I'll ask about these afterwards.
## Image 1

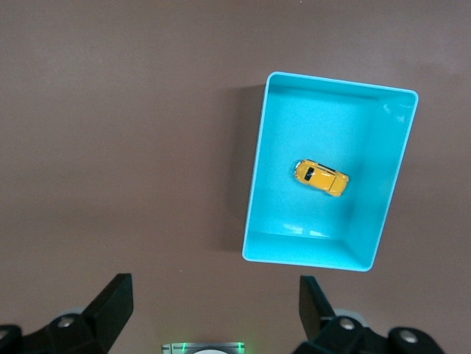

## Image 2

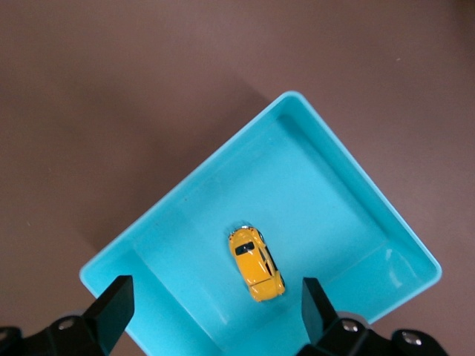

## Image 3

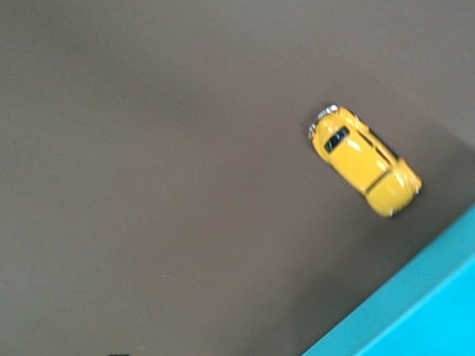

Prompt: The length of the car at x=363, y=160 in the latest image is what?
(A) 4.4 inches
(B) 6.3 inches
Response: A

